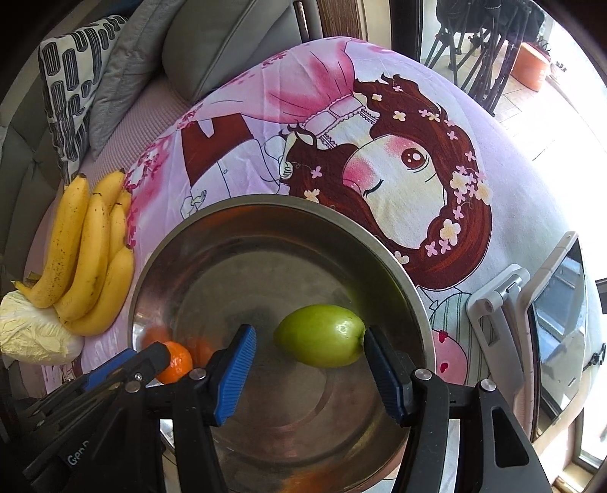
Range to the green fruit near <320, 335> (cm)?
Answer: About 11.4 centimetres.
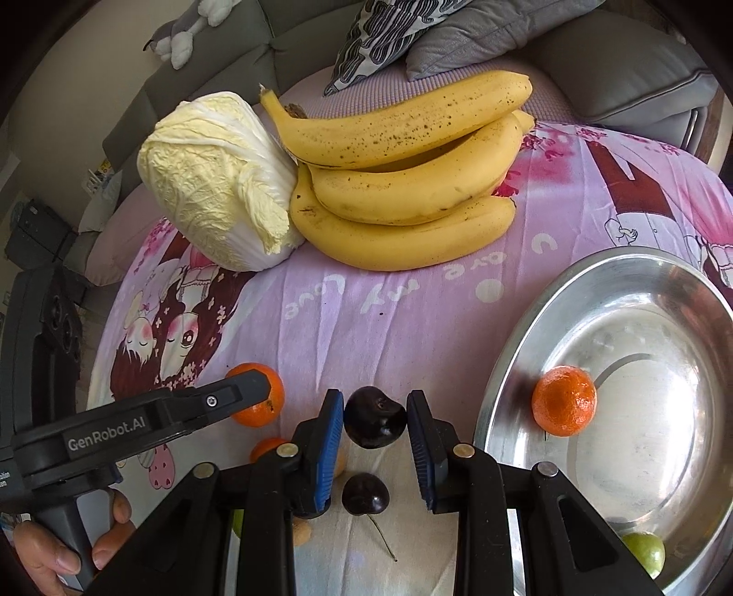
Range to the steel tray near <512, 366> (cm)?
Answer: About 12.7 centimetres.
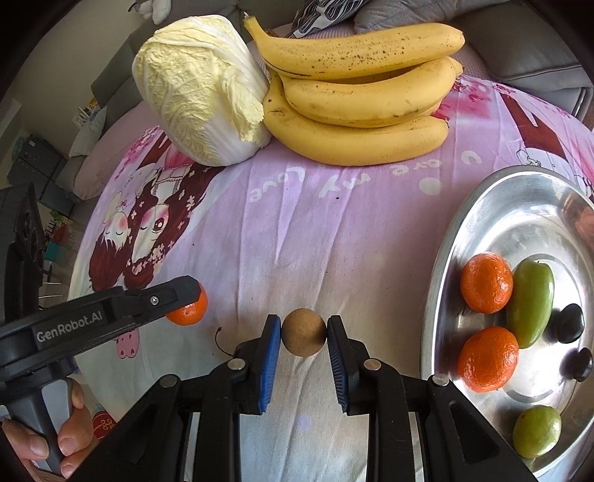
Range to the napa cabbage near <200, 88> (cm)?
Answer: About 12.0 centimetres.
